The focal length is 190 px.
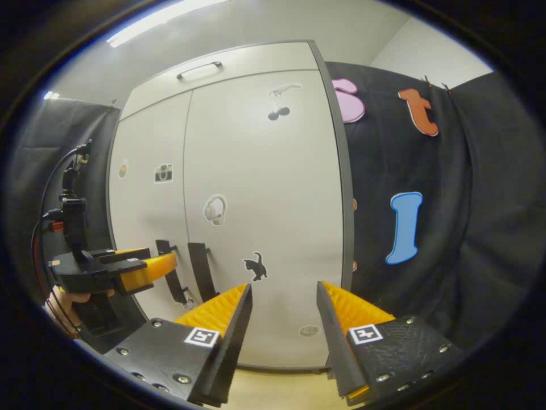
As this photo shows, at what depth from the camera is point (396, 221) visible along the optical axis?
20.26 inches

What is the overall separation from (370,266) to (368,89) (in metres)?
0.749

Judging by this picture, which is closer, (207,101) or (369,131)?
(207,101)

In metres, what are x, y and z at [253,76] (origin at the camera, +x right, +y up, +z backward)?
(-0.041, 0.282, -0.267)

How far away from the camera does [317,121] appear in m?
0.253

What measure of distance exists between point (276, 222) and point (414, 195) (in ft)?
1.786

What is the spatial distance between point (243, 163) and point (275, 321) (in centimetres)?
33.0

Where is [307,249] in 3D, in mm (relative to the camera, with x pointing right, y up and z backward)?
(52, -76, -266)

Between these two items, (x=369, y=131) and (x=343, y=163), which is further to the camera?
(x=369, y=131)

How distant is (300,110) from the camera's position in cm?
25.6

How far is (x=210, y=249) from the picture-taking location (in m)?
0.289

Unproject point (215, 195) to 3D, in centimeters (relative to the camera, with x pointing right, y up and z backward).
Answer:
(-9.2, 1.7, -28.2)

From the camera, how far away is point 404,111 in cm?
47.0

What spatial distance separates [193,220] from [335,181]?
242mm

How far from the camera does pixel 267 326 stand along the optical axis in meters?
0.289

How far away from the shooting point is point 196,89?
0.939 feet

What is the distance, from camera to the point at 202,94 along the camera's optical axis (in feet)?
0.922

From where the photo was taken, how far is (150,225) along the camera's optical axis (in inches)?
12.21

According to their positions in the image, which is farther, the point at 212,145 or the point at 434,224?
the point at 434,224

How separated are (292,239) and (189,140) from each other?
0.264 m

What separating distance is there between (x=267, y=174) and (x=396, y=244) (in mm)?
549
